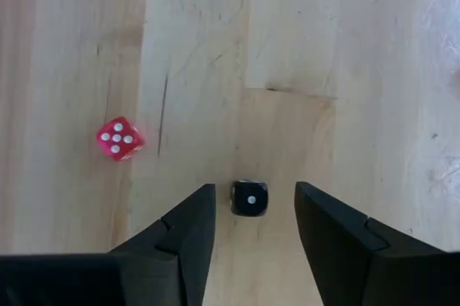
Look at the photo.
From the hand's current position, the pink die near (121, 141) is to the left.
In the wrist camera frame, the gripper points at the pink die near (121, 141) by going up.
